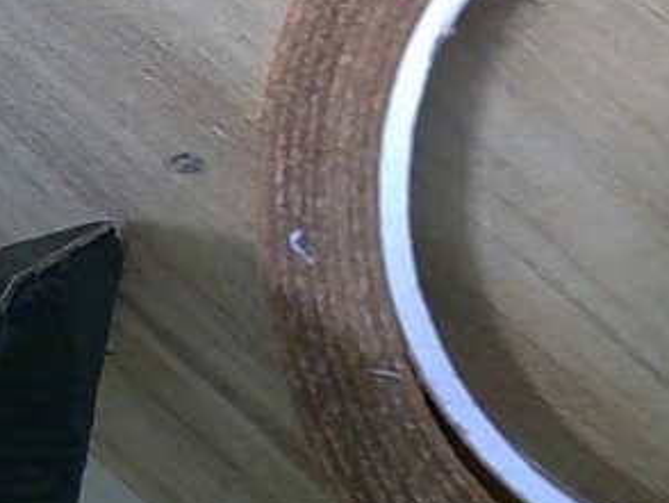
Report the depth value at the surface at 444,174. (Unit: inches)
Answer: 4.1 inches
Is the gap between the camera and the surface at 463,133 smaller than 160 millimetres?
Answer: yes
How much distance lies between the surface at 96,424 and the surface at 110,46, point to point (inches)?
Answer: 1.7 inches
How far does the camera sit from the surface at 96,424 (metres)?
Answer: 0.104 metres
